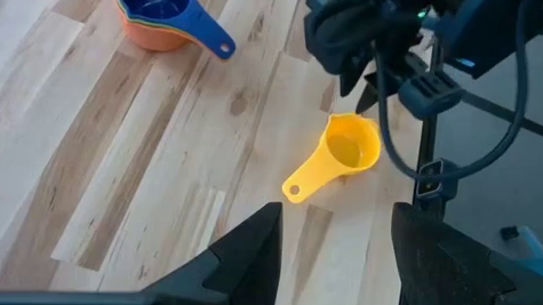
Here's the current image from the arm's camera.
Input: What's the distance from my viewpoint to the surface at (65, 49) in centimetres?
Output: Around 43.9cm.
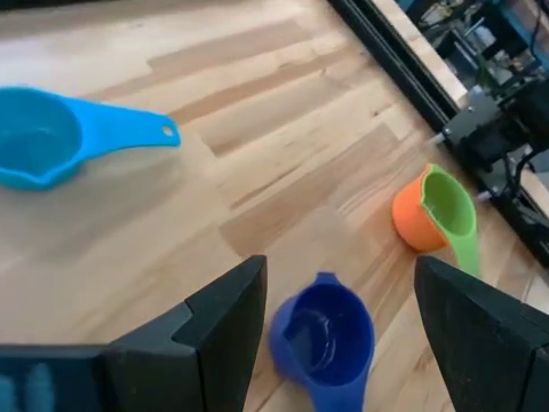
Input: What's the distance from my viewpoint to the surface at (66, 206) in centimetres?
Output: Around 27.4cm.
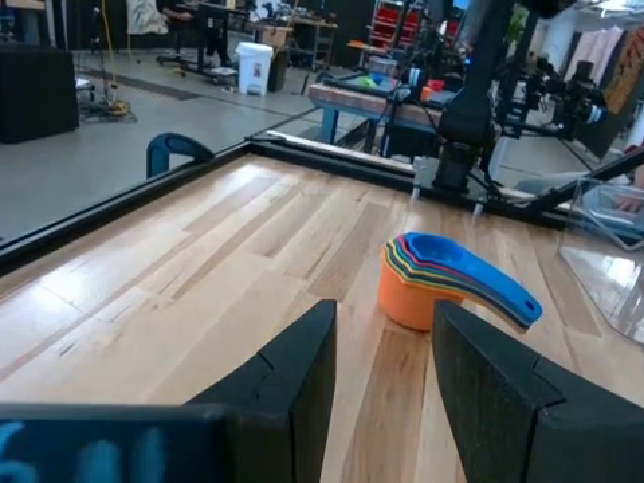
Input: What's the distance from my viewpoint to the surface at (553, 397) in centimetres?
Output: Around 5.9cm.
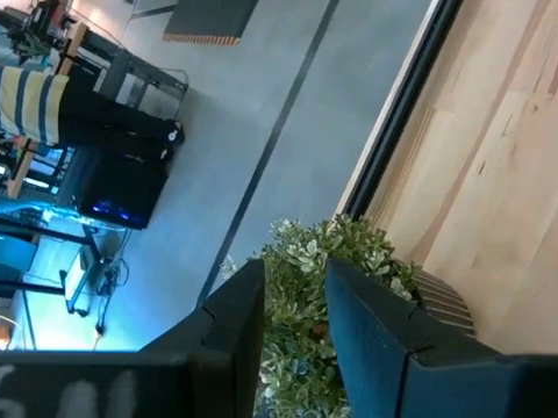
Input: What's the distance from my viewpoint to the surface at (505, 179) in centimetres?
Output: Around 38.1cm.
